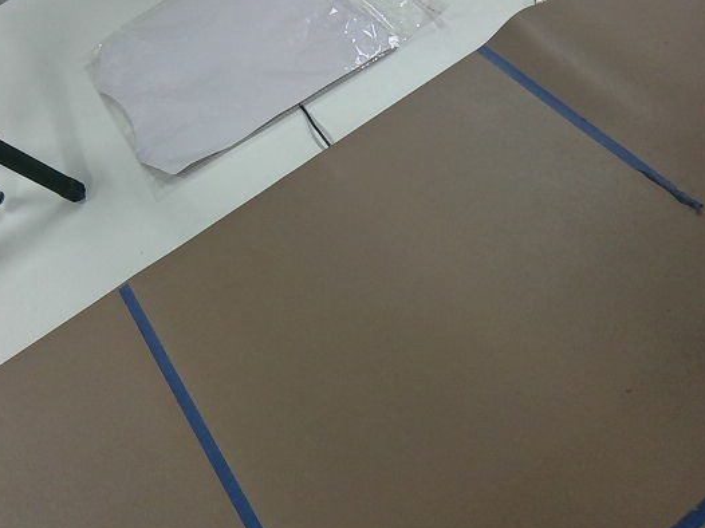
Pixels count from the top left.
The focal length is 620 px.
Depth of pixel 379,446 from the viewer in cm?
Answer: 43.8 cm
Tell me the distance from the viewpoint to pixel 341,456. Report lengths in cm.
Answer: 44.0 cm
Estimate the camera's range to pixel 507,386. Report lengths in cm.
Answer: 44.3 cm
what is distance between pixel 50,121 and pixel 507,386
Report lengths in cm.
Answer: 68.7 cm
the camera and pixel 548,59 more than 100 cm apart?
Answer: No
whats closer to the camera pixel 203,237 or pixel 329,20
Answer: Pixel 203,237
How far is pixel 50,121 from me, looking through this camera in cm?
Answer: 81.6 cm
Work out how far pixel 341,456 is from pixel 379,446. Report lengths in cm.
Answer: 2.8 cm
